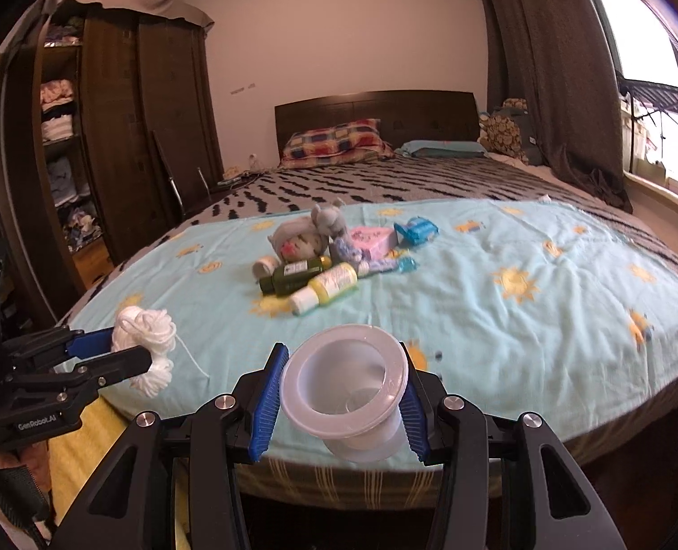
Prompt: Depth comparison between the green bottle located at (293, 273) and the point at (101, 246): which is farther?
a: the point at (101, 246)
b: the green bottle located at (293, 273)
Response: a: the point at (101, 246)

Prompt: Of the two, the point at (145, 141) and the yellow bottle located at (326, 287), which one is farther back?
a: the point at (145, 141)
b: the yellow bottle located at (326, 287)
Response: a: the point at (145, 141)

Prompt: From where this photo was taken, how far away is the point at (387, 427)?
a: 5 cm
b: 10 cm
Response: b: 10 cm

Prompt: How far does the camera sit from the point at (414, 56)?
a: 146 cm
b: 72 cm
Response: a: 146 cm

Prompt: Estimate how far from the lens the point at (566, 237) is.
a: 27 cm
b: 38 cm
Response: b: 38 cm

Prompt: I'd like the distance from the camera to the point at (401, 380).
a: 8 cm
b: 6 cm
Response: a: 8 cm

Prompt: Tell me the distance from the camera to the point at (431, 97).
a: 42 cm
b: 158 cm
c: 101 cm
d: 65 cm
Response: b: 158 cm

